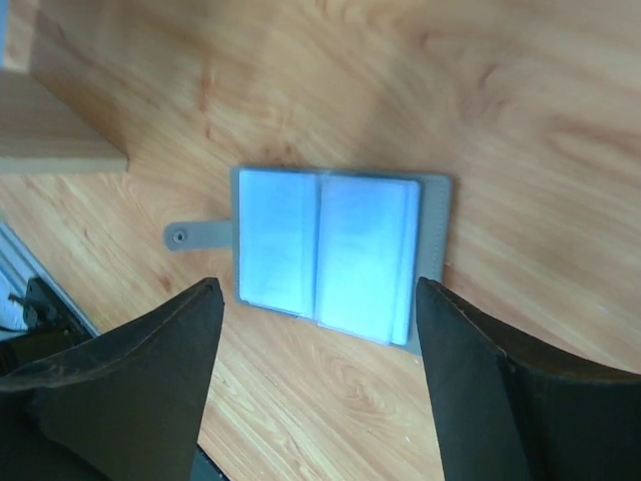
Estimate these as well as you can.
Is the point at [133, 106] further back in the scene than the point at [243, 261]? Reply YES or NO.
YES.
The point at [455, 41] is how far from the camera? Answer in centimetres. Digits only.
22
Can you see whether the point at [460, 460] or the point at [30, 98] is farther from the camera?
point at [30, 98]
Give me the difference in range between the point at [102, 201] and the point at [366, 448], the first being farther. Answer in centimetres. Digits only.
13
what is distance between the point at [366, 448] and the point at [30, 98]
Answer in centimetres. Digits only.
43
need distance the point at [455, 41] to the point at [133, 106]
Answer in centimetres. Digits only.
28
Please estimate how far the point at [102, 201] lies from the point at [243, 261]. Answer in centimetres. Digits only.
20
